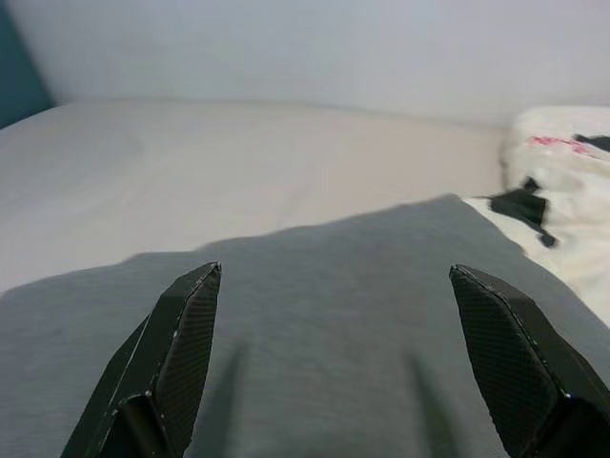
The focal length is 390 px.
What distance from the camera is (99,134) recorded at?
879 mm

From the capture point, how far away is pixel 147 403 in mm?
66

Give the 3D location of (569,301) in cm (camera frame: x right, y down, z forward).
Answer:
(16.2, 5.0, 23.5)

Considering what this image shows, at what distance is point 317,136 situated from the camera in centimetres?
78.0

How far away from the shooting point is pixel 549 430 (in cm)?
6.9

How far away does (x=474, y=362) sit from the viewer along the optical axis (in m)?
0.098

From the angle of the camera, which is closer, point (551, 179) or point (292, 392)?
point (292, 392)

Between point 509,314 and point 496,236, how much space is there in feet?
0.724

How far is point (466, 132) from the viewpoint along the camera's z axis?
2.629 feet

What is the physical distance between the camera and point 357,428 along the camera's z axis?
17.6 centimetres

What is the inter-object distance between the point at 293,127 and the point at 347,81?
0.164 metres

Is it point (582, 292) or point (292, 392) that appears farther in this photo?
point (582, 292)

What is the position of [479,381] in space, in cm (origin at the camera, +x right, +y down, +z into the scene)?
(4.3, 3.9, 9.4)

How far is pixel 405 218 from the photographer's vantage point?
0.983ft

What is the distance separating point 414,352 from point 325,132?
65.2 centimetres

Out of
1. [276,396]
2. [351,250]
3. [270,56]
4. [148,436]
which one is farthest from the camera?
[270,56]

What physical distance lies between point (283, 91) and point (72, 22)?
56.5cm

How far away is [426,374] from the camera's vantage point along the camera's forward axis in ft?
0.606

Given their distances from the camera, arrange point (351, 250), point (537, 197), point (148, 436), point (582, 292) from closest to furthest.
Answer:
point (148, 436) → point (351, 250) → point (582, 292) → point (537, 197)

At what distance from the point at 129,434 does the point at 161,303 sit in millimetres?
27

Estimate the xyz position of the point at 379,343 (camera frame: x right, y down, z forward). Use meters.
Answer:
(0.039, 0.064, 0.201)

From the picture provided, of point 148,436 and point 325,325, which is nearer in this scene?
point 148,436

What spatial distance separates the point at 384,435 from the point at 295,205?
0.428m
